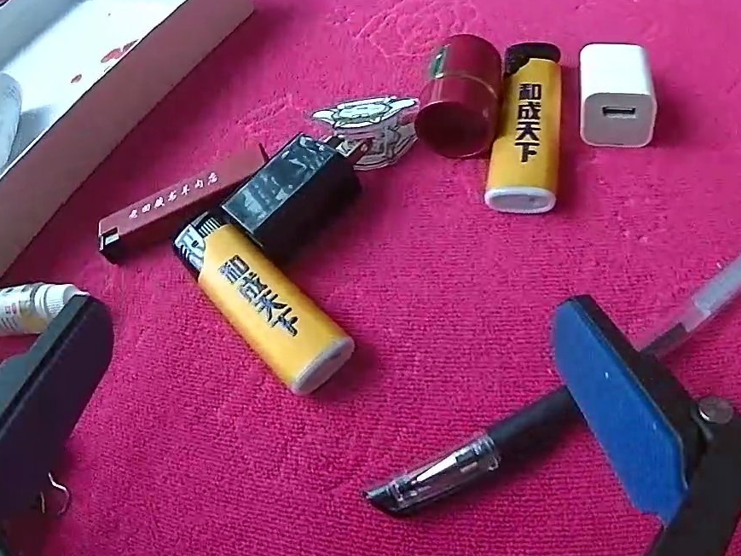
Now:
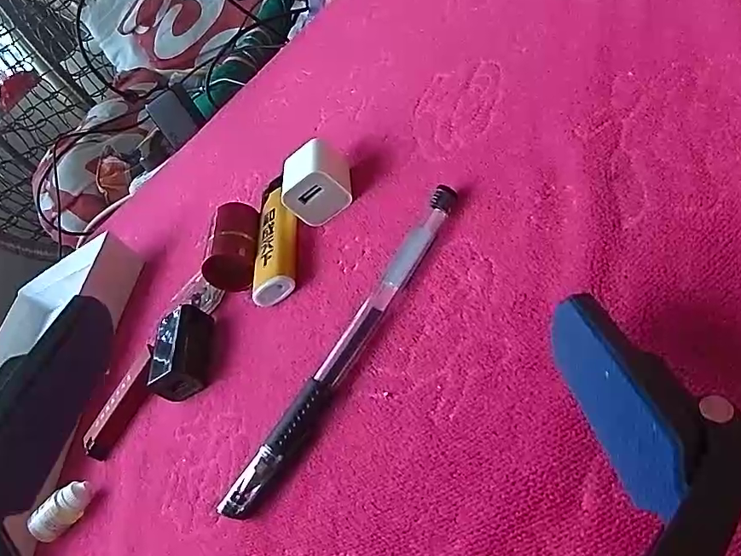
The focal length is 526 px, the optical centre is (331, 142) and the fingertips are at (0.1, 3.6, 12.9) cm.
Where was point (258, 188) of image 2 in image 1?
[485, 29]
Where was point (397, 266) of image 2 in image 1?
[712, 287]
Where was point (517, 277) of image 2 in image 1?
out of view
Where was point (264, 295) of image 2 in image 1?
[506, 199]
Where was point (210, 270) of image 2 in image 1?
[430, 116]
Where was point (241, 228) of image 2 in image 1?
[489, 80]
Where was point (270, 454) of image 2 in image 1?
[485, 455]
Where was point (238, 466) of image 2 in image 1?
[400, 431]
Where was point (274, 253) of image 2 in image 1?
[541, 153]
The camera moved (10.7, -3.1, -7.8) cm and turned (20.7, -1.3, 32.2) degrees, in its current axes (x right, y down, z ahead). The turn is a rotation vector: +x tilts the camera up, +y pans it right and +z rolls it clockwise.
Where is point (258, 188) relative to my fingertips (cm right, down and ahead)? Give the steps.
Match in image 1: (485, 29)
Lens distortion: small
Without the rotation = (485, 29) rotated by (-20.7, 1.3, -32.2) degrees = (461, 145)
Parallax in x = 461 - 258 = 203 px
Pixels from centre = 461 - 331 = 130 px
Depth = (focal length * move right - pixels from centre * move ahead) / parallax = (526 * 10.7 - 130 * (-7.8)) / 203 = (5628.2 - (-1014)) / 203 = 6642.2 / 203 = 32.7 cm
Right of the camera = (x - centre x) * depth / focal length = (258 - 331) * 32.7 / 526 = -4.5 cm
Down from the camera = (y - centre y) * depth / focal length = (188 - 142) * 32.7 / 526 = 2.9 cm
Offset = (right, down, depth) - fingertips = (-4.5, 2.9, 32.7) - (0.1, 3.6, 12.9) = (-4.6, -0.7, 19.8) cm
Between the fingers? no
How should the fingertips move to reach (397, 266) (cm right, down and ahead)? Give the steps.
Match in image 1: (712, 287)
Lens distortion: too large to triangulate
Estimated depth ~ 18.0 cm
Right of the camera = (x - centre x) * depth / focal length = (397 - 331) * 18.0 / 526 = 2.3 cm
Down from the camera = (y - centre y) * depth / focal length = (266 - 142) * 18.0 / 526 = 4.2 cm
Offset = (right, down, depth) - fingertips = (2.3, 4.2, 18.0) - (0.1, 3.6, 12.9) = (2.2, 0.6, 5.1) cm
Between the fingers? no
